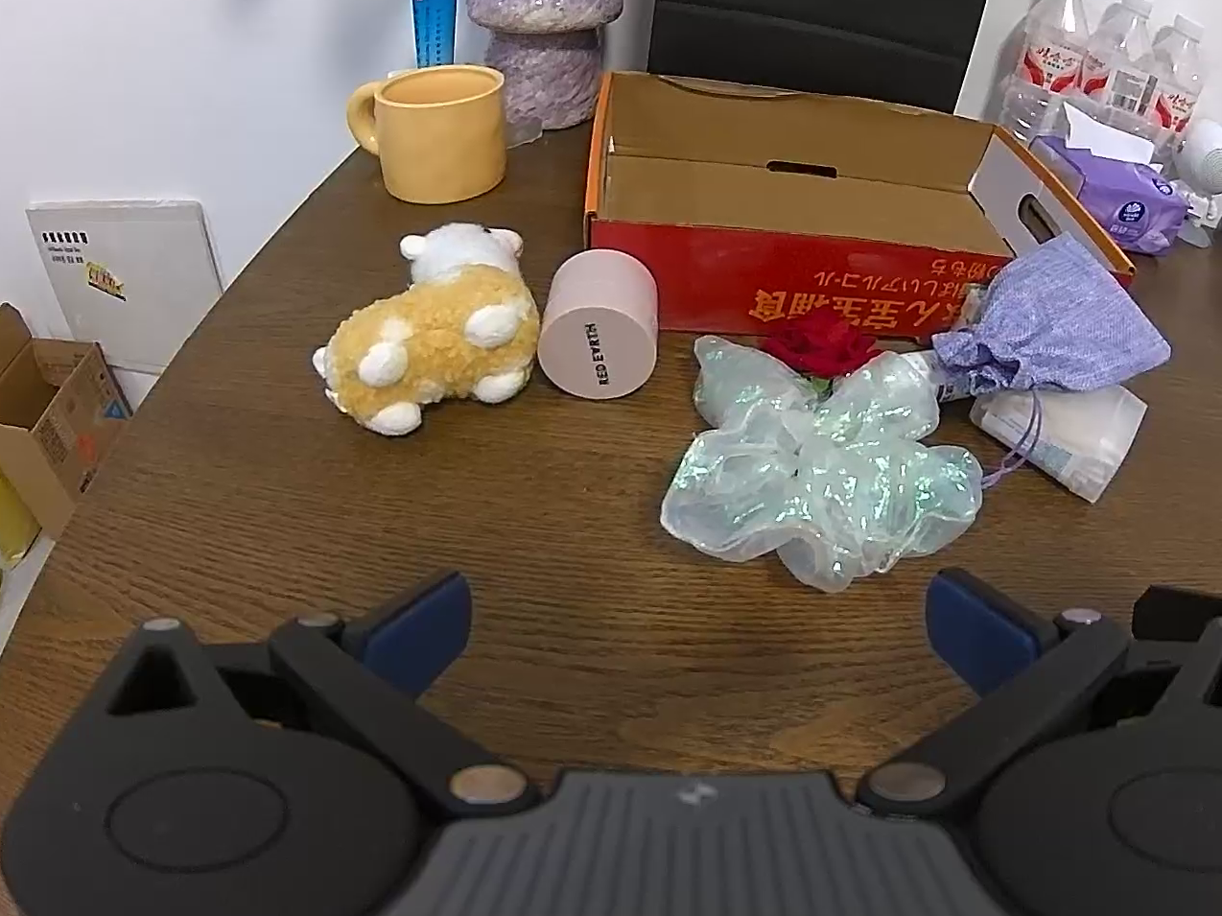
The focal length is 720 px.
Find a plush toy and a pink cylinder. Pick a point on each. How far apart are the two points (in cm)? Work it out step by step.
Plush toy: at (464, 324), depth ≈ 29.7 cm
Pink cylinder: at (598, 350), depth ≈ 32.3 cm
Offset across the image ≈ 5.6 cm
Depth offset = 32.3 − 29.7 = 2.6 cm
Distance = √(offset across the image² + depth offset²) = √(5.6² + 2.6²) = 6.2 cm
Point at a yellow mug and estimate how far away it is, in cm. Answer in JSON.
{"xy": [432, 125], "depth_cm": 42.6}
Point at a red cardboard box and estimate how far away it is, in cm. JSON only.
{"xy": [763, 207], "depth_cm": 50.2}
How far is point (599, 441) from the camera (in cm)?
32.5
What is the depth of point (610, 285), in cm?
32.1
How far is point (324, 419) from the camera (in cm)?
31.1
